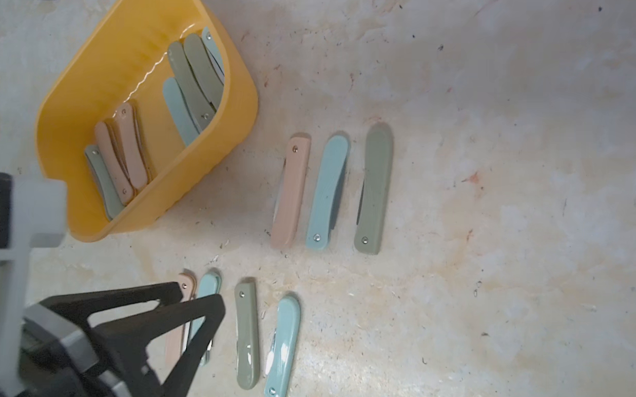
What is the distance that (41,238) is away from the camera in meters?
0.155

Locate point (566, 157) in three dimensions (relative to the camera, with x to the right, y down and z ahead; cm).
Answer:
(17.8, -2.7, 24.6)

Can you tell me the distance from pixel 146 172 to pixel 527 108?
14.62 inches

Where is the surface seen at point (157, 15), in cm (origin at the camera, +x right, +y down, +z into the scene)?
(-16.0, -16.9, 35.9)

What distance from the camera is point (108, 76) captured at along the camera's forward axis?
0.389m

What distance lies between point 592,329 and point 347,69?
26.6 centimetres

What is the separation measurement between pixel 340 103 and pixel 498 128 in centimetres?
13.2

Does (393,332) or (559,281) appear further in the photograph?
(393,332)

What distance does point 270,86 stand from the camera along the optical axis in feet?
1.130

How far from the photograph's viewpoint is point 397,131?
0.294 meters

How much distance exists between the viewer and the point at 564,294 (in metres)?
0.241

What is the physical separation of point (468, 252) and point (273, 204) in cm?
17.9

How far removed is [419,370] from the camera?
0.905 ft

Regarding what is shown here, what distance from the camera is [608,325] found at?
23.0 cm

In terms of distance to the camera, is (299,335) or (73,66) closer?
(299,335)

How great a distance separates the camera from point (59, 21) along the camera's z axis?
0.476 metres

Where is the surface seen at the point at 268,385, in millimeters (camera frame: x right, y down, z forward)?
(-47, 168, 322)

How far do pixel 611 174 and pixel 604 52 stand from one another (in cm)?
7.9

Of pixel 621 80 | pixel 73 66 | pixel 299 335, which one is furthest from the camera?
pixel 73 66

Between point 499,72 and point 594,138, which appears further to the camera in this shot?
point 499,72

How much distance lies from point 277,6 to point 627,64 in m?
0.286

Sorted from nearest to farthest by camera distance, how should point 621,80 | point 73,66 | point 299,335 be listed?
point 621,80, point 299,335, point 73,66

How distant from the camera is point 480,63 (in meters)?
0.272
